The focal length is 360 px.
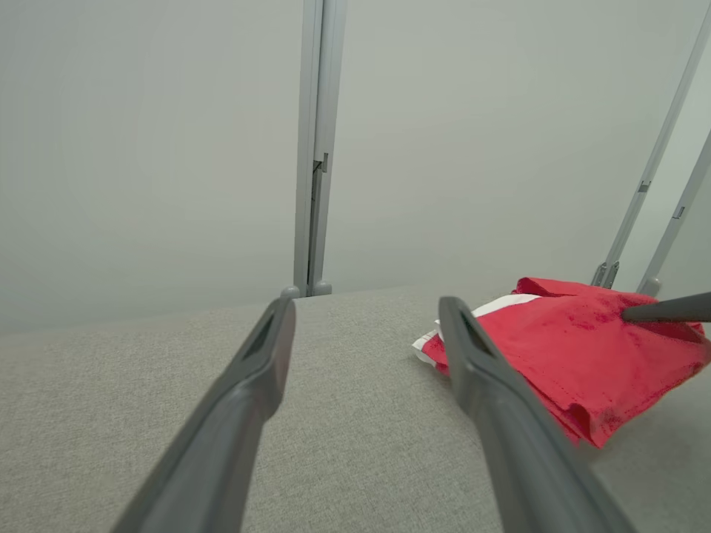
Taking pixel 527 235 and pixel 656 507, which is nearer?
pixel 656 507

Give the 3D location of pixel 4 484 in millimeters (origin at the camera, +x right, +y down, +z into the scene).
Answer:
(-194, 121, 202)

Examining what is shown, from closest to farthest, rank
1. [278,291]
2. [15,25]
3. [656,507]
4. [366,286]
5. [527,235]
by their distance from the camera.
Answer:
[656,507] → [15,25] → [278,291] → [366,286] → [527,235]

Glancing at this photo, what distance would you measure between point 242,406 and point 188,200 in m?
0.575

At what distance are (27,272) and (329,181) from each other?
18.66 inches

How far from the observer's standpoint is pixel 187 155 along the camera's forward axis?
0.552 metres

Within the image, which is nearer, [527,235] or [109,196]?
[109,196]

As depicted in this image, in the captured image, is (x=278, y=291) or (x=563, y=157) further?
(x=563, y=157)

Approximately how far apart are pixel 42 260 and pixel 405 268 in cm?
63.8

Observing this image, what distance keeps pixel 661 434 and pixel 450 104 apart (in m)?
0.622

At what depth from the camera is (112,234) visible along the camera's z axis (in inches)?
21.76

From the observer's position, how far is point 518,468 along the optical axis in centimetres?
5.9

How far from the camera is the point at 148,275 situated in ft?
1.967

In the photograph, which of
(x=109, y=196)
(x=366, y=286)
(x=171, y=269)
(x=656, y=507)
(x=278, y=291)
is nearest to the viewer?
(x=656, y=507)

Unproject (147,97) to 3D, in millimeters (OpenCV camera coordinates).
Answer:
(-284, -232, 500)

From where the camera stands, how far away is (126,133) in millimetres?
507

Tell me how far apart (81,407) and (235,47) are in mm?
488

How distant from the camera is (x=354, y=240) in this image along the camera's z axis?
29.57 inches

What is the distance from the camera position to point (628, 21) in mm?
759

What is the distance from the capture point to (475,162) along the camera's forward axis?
0.781 metres

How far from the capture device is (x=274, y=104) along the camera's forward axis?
1.882 ft

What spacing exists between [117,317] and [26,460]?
436 mm

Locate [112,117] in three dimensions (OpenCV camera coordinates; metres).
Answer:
(-0.327, -0.201, 0.493)
